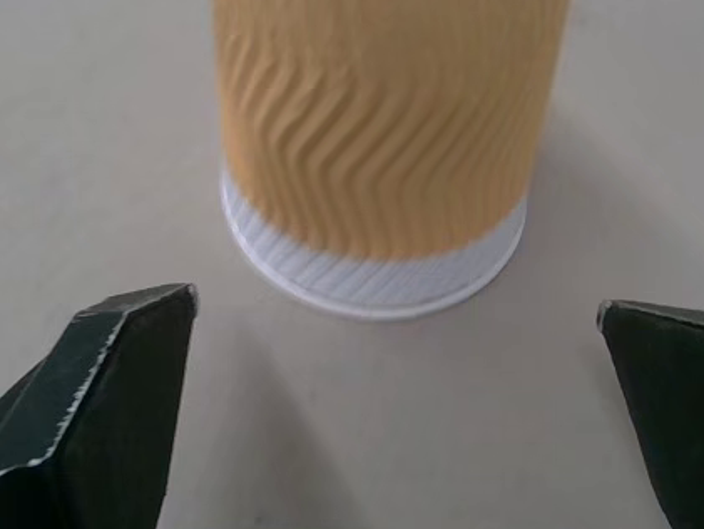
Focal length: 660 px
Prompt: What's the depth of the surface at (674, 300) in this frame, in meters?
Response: Around 0.136 meters.

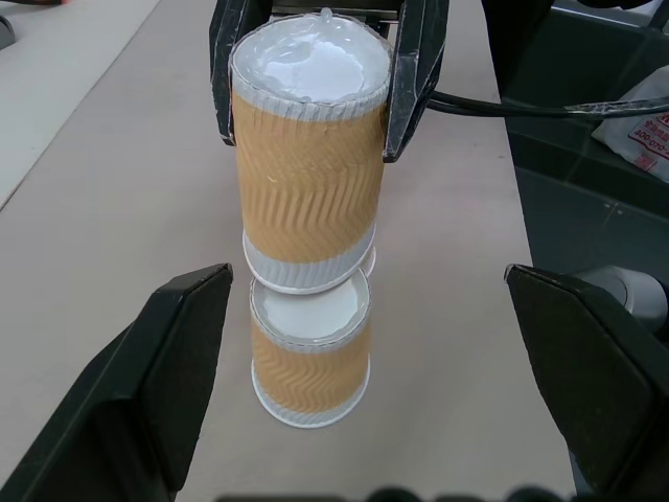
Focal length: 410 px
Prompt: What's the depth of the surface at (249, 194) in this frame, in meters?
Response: Around 0.138 meters.

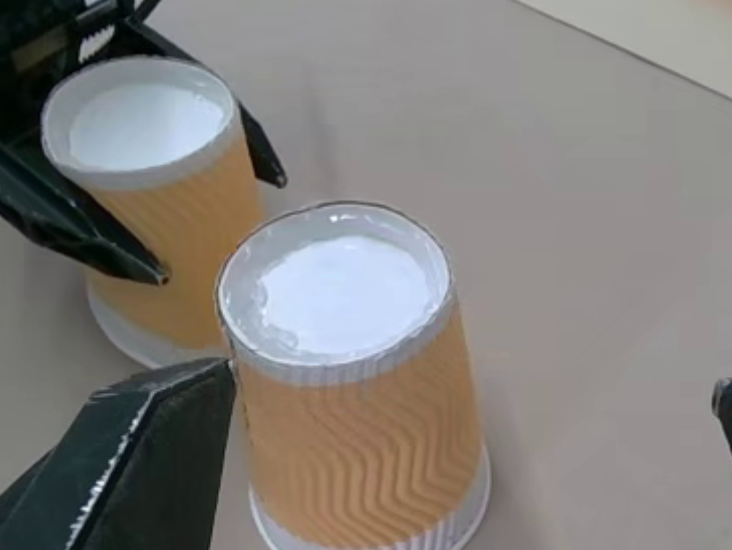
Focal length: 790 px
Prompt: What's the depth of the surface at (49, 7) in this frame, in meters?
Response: Around 0.248 meters.

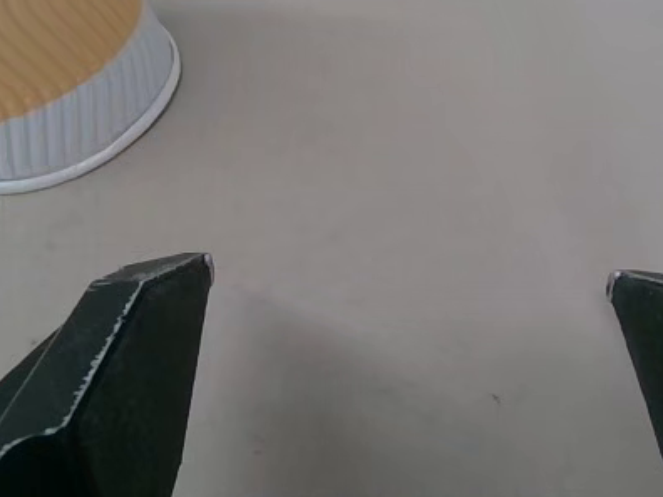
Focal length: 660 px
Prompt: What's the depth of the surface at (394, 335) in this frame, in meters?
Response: Around 0.120 meters.

